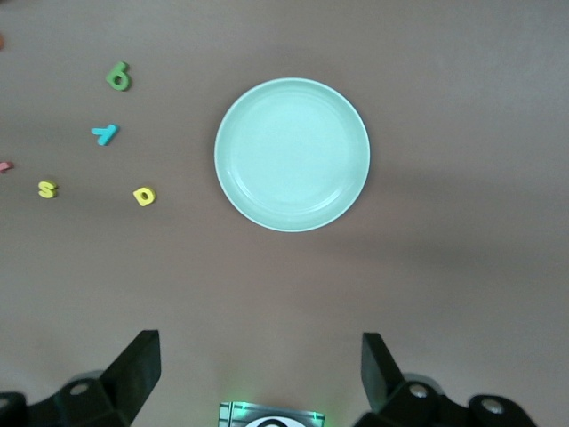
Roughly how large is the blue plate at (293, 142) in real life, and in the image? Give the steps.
Actual span: about 19.7 cm
Edge pixels: (215, 155), (369, 155)
Span in pixels = 369 - 215 = 154 px
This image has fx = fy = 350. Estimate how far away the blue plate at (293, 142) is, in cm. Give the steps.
Depth = focal length * actual span / span in pixels = 350 * 19.7 / 154 = 44.8 cm
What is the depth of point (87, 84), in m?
0.44
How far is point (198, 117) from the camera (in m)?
0.45
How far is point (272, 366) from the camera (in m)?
0.59
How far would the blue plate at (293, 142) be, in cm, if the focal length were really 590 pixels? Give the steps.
Depth = focal length * actual span / span in pixels = 590 * 19.7 / 154 = 75.5 cm
